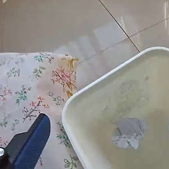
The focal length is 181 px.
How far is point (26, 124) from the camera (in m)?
0.279
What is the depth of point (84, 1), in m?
0.900
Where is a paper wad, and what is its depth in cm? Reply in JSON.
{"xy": [129, 133], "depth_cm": 45.2}
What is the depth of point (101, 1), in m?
0.865
